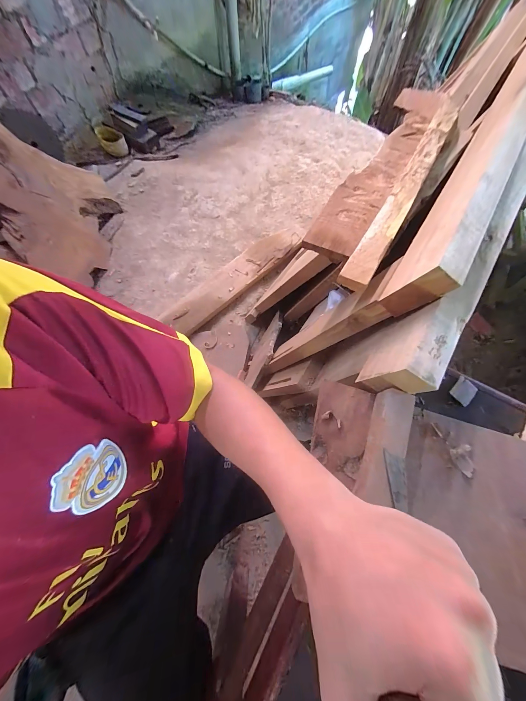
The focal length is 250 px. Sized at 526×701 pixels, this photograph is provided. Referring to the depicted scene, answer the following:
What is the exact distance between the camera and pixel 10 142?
3.276ft

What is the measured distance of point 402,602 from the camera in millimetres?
109

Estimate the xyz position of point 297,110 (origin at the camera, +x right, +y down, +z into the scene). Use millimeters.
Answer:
(274, -1892, 1964)

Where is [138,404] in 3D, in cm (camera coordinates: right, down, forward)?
(-11.9, 5.2, 23.6)

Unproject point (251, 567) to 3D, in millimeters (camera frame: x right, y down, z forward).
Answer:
(-38, 739, 846)

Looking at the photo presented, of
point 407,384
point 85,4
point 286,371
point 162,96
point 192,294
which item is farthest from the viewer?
point 162,96

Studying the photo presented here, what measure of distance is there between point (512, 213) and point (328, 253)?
0.769 ft

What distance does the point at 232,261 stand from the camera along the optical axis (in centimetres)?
121.6

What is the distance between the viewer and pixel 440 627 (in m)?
0.10

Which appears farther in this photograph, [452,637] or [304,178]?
[304,178]

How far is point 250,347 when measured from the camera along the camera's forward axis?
1.11 meters

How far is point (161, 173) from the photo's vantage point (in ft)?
4.98

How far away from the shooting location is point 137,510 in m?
0.34

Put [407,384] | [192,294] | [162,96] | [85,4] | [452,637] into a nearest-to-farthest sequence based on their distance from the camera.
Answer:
[452,637] < [407,384] < [192,294] < [85,4] < [162,96]

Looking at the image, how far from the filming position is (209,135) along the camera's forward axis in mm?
1737

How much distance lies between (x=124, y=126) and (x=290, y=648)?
233.0 cm

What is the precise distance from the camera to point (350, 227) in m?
0.42

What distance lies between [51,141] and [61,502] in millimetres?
2225

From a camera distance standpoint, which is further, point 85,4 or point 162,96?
point 162,96

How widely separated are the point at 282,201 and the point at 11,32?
154.5 cm

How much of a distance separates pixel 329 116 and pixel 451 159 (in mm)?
1984

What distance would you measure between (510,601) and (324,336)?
38.6 cm
